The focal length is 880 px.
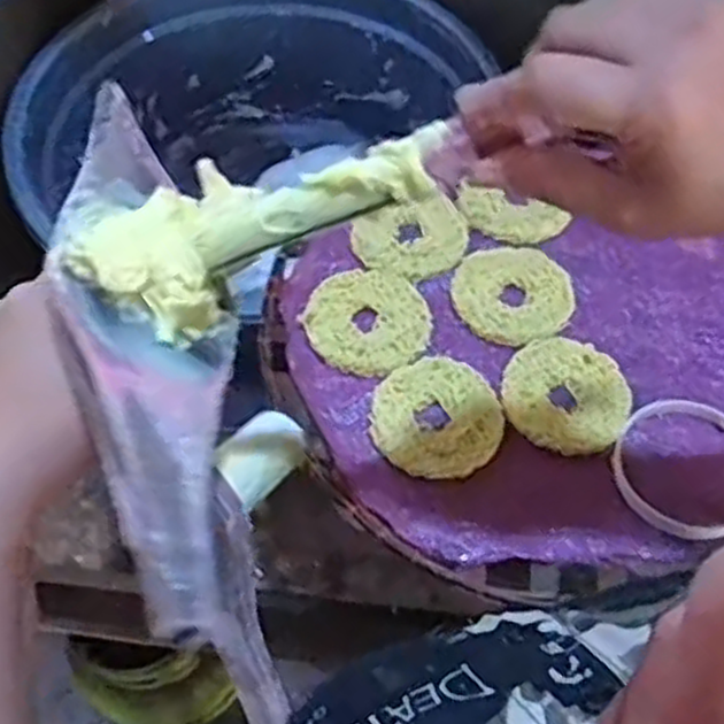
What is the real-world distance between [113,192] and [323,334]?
23.3 centimetres

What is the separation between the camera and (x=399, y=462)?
1.697 feet

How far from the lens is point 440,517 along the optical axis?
0.501 metres

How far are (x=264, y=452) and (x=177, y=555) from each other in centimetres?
18.5

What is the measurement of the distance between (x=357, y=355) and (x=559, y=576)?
18.5 cm

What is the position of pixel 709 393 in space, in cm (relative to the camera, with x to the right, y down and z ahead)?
(22.2, 2.0, 54.7)

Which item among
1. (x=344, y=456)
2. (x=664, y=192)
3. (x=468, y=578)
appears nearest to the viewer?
(x=664, y=192)

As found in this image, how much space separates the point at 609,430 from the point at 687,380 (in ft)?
0.233

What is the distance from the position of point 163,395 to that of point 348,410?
0.258 m

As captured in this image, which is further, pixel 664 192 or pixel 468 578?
pixel 468 578

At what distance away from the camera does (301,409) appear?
545mm

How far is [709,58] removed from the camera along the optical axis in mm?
273

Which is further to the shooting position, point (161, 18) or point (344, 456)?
point (161, 18)

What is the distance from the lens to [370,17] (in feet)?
2.820

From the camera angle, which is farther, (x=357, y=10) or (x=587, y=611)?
(x=357, y=10)

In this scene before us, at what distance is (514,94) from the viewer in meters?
0.286

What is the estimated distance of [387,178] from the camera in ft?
1.018

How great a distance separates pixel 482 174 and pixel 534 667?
7.52 inches

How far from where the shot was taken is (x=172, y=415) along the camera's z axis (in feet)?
0.941

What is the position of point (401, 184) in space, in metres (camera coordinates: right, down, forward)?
(0.014, -0.063, 0.312)

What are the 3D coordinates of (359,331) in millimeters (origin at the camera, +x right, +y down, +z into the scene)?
(-2, -20, 572)

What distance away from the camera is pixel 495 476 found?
51.8cm

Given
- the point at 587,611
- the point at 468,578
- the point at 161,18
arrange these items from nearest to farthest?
the point at 587,611 → the point at 468,578 → the point at 161,18
